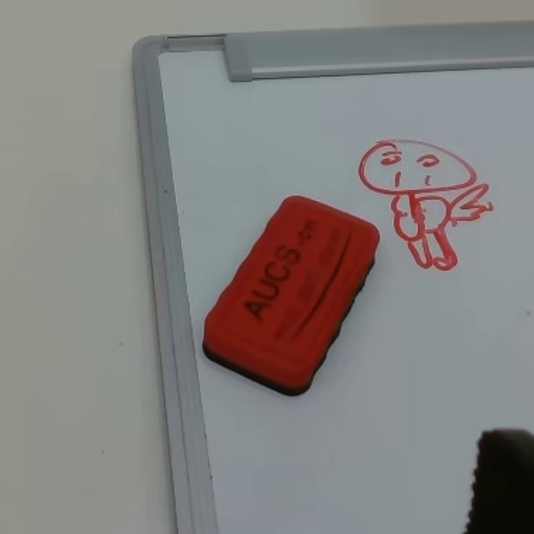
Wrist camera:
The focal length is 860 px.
how far ahead of the gripper tips is the eraser along its axis
Answer in millimeters. No need to be exact. Just the number. 286
how far left-right is the eraser relative to the hand
Answer in millimeters. No need to be exact. Just the number. Positive means right. +49
